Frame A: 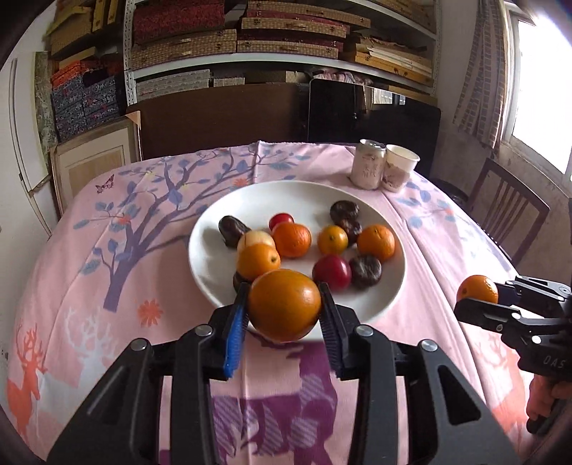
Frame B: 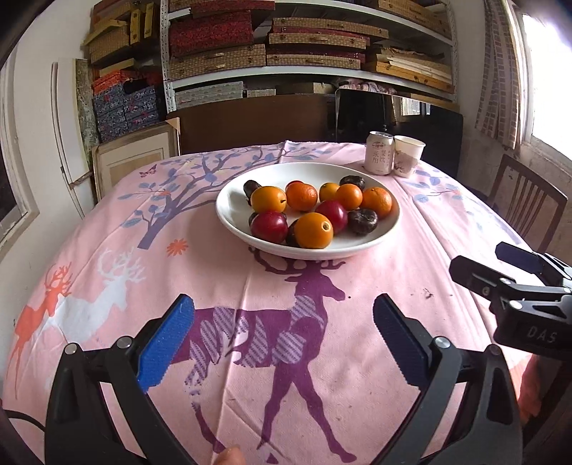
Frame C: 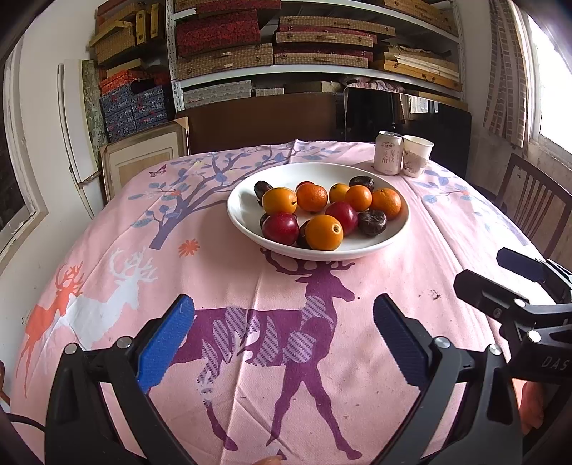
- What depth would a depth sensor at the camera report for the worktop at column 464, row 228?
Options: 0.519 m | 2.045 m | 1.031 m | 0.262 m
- 0.262 m
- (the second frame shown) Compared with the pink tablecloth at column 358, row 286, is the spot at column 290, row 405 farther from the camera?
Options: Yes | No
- No
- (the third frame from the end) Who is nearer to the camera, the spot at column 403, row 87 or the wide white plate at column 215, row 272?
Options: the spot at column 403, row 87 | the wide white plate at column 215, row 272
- the wide white plate at column 215, row 272
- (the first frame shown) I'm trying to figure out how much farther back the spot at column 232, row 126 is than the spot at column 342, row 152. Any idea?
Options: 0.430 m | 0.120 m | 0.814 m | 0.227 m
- 0.430 m
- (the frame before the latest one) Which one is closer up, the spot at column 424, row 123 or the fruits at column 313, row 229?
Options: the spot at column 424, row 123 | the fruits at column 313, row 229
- the fruits at column 313, row 229
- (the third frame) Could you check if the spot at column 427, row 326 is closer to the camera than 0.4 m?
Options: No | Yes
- Yes
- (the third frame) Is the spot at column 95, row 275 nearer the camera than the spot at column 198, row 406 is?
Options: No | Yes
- No
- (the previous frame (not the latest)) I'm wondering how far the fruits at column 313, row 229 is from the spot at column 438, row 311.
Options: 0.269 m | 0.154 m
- 0.154 m
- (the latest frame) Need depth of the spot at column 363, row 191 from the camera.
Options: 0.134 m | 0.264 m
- 0.264 m
